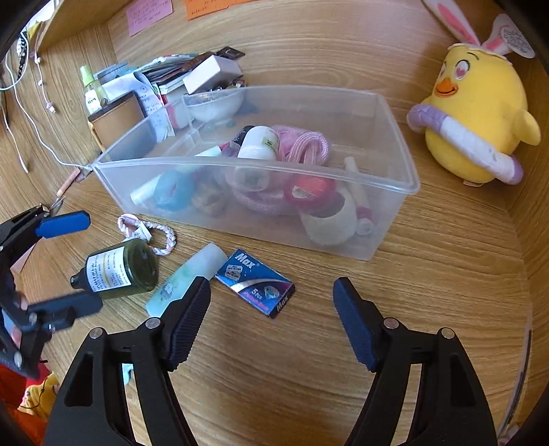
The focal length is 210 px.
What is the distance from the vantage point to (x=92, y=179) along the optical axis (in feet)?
0.98

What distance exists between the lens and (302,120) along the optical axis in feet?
0.73

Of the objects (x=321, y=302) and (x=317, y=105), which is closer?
(x=321, y=302)

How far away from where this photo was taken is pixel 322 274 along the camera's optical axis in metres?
0.14

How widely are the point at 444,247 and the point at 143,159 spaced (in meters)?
0.24

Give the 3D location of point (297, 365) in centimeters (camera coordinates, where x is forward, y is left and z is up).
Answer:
(10.4, -1.6, -8.0)

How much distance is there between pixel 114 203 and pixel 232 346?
0.24 m

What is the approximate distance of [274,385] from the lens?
97mm

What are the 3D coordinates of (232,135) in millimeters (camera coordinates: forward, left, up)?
(267, 51, 126)

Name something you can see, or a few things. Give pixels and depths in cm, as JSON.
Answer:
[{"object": "wooden worktop", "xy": [429, 274], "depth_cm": 12.3}]

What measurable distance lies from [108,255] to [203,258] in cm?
7.4

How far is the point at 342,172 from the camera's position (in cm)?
9.0

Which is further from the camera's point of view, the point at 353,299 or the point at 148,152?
the point at 148,152

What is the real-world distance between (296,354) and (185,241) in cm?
12.7

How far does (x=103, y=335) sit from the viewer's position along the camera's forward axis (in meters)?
0.06

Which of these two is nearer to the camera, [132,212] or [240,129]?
[132,212]

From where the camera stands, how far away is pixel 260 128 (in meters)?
0.15

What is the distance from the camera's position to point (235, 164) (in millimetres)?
104
